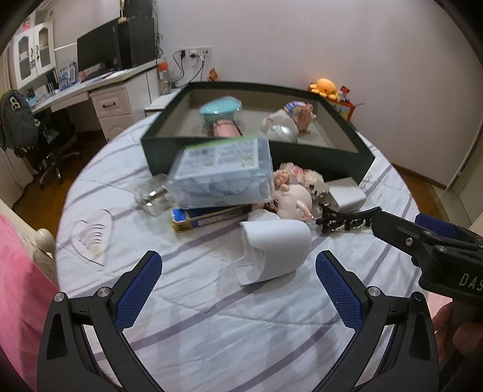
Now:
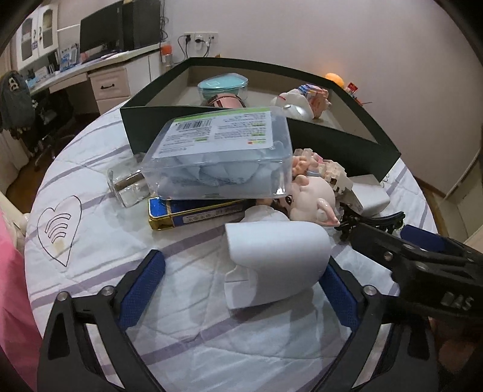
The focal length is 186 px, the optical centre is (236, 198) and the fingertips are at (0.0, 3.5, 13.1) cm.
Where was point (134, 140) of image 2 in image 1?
[153, 163]
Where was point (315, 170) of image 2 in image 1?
[295, 180]
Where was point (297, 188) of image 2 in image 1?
[281, 194]
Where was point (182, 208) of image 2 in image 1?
[197, 214]
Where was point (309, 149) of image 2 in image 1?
[290, 163]
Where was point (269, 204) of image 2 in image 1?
[262, 207]
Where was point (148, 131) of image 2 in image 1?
[164, 156]
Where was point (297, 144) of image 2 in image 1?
[282, 159]
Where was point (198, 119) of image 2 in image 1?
[205, 148]
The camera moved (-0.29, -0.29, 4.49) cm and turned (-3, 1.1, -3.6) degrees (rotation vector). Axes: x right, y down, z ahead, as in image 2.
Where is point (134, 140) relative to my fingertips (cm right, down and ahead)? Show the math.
Match in image 1: (153, 163)
Lens distortion: too large to triangulate
Depth by eye ≈ 14.9 cm
Right of the camera ≈ -9.6 cm
Down from the camera ≈ -5.4 cm
Offset = (right, down, depth) - fingertips = (-9.6, -5.4, 14.9) - (0.0, 3.5, 13.1) = (-9.6, -8.9, 1.8) cm
Is that point where the fingertips would close? no
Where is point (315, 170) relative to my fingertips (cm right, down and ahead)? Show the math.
Match in image 1: (295, 180)
Lens distortion: too large to triangulate
Depth by eye ≈ 11.8 cm
Right of the camera ≈ 5.4 cm
Down from the camera ≈ -1.9 cm
Offset = (right, down, depth) - fingertips = (5.4, -1.9, 11.8) - (0.0, 3.5, 13.1) = (5.4, -5.4, -1.3) cm
Is that point where the fingertips would close? no
